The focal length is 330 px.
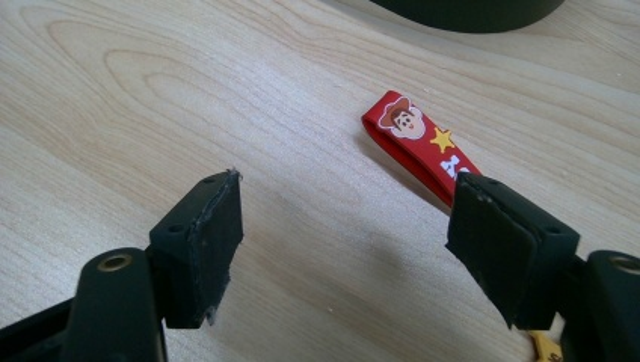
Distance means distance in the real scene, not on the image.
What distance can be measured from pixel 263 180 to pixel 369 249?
0.159 feet

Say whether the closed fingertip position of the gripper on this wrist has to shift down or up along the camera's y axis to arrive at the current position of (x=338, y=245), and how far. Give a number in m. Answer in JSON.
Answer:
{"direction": "down", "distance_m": 0.018}

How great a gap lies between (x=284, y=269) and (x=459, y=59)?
0.125 metres

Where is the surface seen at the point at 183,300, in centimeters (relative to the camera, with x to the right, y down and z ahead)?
(-2.9, 2.5, 6.9)

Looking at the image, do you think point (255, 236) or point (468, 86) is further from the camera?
point (468, 86)

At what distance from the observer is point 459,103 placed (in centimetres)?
14.8

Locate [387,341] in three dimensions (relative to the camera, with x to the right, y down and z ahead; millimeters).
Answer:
(24, 56, 114)

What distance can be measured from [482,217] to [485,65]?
0.344 feet

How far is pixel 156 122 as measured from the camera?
13.2 centimetres

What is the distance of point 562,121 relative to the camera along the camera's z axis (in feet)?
0.491

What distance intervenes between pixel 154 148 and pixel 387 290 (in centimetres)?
10.5

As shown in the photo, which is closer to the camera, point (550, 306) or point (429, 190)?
point (550, 306)

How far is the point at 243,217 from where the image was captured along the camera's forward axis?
0.123 meters

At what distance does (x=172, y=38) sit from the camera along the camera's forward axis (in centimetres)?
14.5

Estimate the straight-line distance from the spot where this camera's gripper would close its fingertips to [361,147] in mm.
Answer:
33

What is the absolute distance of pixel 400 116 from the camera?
126mm

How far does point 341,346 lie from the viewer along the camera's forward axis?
0.113 meters

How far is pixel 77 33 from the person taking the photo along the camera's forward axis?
0.142 m

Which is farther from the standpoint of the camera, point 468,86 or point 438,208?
point 468,86

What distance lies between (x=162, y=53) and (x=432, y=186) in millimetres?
128

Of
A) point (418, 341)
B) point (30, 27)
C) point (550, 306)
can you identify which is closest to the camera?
point (550, 306)

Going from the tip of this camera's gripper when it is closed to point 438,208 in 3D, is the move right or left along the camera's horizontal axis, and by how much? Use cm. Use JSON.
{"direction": "right", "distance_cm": 3.9}

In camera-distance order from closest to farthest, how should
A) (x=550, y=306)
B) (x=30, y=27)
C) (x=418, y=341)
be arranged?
(x=550, y=306) < (x=418, y=341) < (x=30, y=27)

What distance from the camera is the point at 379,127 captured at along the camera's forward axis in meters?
0.125

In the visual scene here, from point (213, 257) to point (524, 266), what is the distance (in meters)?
0.068

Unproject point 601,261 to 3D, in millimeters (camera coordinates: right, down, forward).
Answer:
(54, 15, 62)

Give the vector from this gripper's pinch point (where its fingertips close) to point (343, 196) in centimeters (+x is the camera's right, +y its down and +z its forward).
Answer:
(0.1, 0.0, 1.7)
